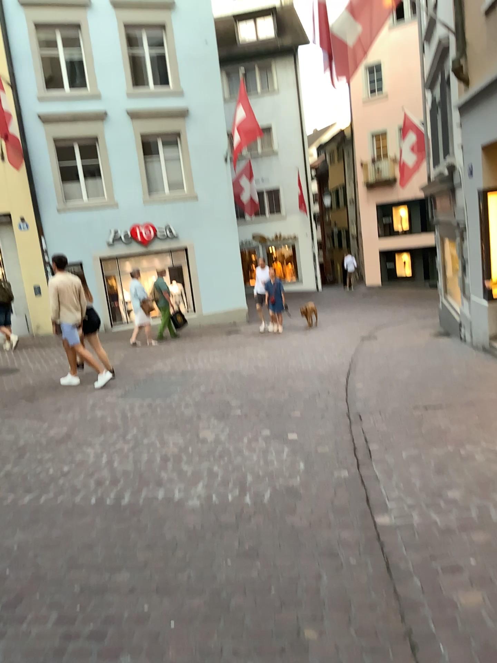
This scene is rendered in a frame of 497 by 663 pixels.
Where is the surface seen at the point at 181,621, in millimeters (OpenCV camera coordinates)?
(-267, 1202, 2229)

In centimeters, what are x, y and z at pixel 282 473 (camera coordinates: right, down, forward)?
(24, 103, 378)

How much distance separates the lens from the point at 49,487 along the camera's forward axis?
12.2 ft

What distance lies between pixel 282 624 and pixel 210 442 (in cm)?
240

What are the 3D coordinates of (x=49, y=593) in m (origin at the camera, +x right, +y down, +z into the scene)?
(-0.89, 1.21, 2.49)

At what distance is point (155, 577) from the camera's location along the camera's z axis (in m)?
2.57

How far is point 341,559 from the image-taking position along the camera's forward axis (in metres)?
2.65

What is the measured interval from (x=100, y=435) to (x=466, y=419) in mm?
3125

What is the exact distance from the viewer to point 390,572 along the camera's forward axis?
2502 millimetres

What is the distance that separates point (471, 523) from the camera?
2.87m

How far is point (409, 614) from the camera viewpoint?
2203 mm

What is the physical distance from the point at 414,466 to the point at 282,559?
1.45 meters

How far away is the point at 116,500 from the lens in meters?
3.46

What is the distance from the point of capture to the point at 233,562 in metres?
2.67

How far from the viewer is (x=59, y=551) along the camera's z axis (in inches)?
113
